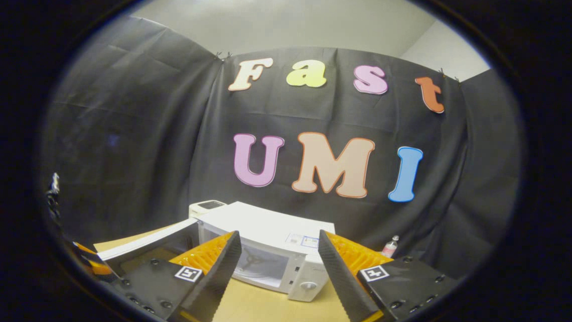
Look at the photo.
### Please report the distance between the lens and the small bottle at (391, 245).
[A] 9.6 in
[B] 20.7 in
[B]

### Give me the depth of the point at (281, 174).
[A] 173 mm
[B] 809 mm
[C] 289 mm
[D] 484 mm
[B]

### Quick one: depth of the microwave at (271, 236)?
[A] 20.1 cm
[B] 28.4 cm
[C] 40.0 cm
[C]

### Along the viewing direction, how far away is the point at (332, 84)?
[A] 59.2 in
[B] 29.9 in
[B]

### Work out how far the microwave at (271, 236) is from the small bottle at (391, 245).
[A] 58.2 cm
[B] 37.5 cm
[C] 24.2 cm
[A]

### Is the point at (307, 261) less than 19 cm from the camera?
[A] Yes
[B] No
[B]

